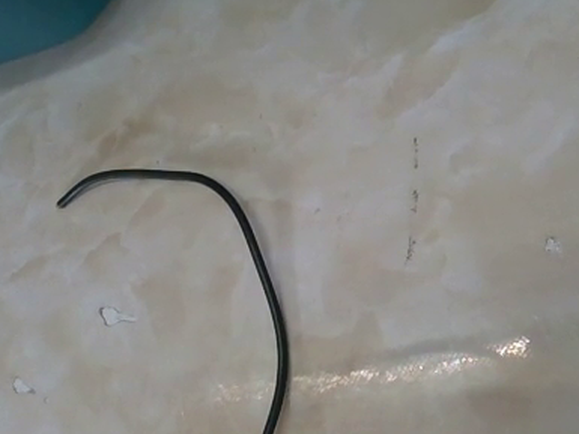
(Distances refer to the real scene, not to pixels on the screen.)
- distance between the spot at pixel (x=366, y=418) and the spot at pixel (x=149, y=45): 0.160 m
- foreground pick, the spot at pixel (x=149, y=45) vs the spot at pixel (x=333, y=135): The spot at pixel (x=333, y=135)
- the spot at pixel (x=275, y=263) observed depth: 0.195 m
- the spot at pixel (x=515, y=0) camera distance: 0.175 m
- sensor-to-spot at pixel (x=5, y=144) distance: 0.261 m
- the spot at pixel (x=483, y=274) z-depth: 0.165 m
